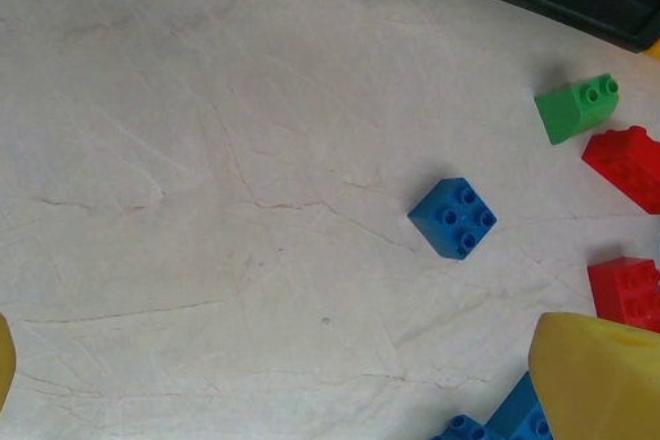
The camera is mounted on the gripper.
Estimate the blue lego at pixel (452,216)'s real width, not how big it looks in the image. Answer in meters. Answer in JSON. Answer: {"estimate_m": 0.036}
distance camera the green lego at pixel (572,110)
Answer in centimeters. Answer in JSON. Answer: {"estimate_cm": 29.2}
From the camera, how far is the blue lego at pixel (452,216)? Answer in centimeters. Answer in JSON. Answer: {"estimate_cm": 27.0}
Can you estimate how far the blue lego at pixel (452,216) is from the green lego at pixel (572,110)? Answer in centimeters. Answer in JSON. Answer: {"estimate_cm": 9.8}
